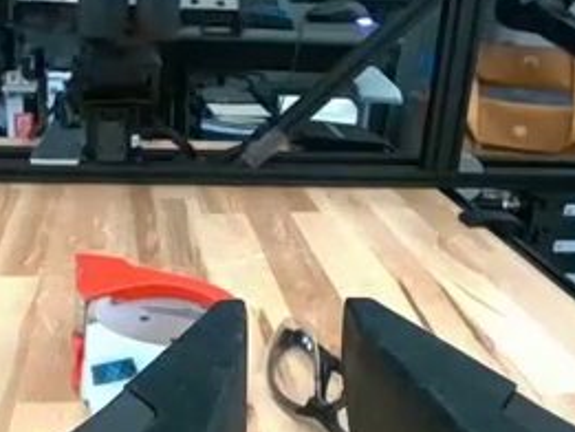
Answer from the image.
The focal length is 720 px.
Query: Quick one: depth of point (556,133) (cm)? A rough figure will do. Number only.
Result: 171
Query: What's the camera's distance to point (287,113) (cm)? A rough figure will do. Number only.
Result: 76
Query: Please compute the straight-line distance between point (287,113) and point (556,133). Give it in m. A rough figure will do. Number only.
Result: 1.13
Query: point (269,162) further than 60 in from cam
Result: no
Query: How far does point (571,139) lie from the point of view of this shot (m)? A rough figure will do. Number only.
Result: 1.69
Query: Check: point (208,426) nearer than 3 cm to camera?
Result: no
